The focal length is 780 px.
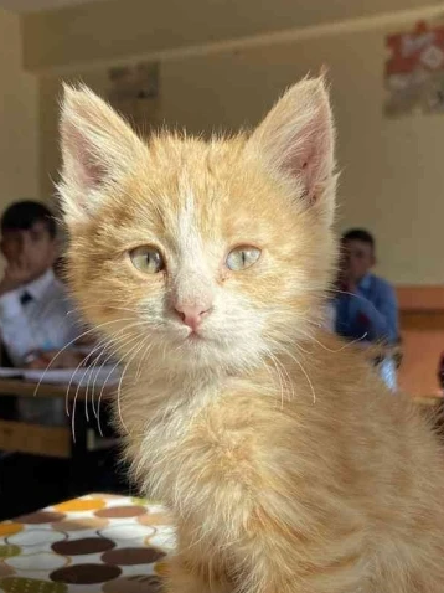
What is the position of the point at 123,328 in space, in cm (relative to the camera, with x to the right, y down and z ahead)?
(-8, 3, 64)

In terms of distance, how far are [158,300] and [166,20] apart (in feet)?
14.7

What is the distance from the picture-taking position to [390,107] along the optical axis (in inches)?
168

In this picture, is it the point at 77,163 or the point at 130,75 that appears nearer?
the point at 77,163

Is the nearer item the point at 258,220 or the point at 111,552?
the point at 258,220

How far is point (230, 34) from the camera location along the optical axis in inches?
181

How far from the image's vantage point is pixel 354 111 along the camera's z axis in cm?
436

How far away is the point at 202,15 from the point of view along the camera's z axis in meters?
4.67

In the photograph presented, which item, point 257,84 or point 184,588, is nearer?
point 184,588

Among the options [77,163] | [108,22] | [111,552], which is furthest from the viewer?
[108,22]

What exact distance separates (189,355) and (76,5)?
497 centimetres

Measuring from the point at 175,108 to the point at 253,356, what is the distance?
14.8 feet

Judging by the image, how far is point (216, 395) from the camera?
1.98 feet

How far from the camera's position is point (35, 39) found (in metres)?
5.31

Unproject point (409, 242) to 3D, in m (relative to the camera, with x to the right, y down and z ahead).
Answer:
(1.01, -0.29, 4.23)

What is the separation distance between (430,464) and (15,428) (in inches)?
52.0

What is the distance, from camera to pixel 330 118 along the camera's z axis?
67 centimetres

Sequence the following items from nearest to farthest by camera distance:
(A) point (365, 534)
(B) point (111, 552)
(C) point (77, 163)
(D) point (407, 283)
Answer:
(A) point (365, 534) < (C) point (77, 163) < (B) point (111, 552) < (D) point (407, 283)

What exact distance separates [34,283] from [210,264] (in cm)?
221

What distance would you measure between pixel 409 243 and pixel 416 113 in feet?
2.25

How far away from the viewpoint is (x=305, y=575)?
55 centimetres

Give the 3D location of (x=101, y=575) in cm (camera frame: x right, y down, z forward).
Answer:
(-14, 32, 87)

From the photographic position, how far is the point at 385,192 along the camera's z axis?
14.1 ft
